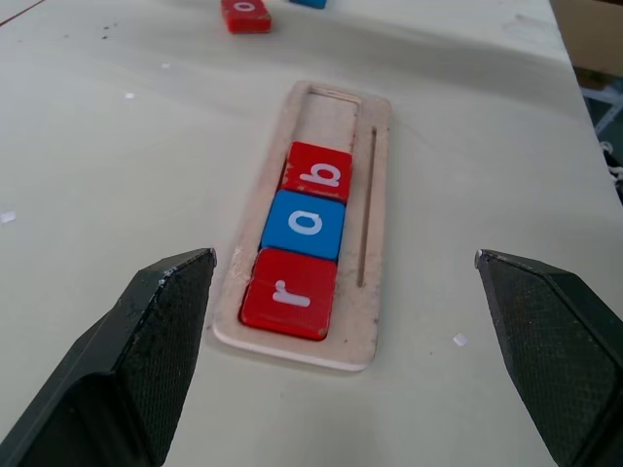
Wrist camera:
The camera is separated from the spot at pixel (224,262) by 16.0 centimeters.
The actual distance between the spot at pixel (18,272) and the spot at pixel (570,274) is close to 17.9 centimeters.
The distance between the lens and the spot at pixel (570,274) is 7.6 centimeters.
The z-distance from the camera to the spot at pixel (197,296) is 9.0 centimeters.
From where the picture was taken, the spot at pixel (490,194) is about 20.6 centimeters away.
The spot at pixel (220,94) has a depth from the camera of 22.6 centimeters.
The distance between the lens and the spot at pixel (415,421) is 13.2 centimeters.
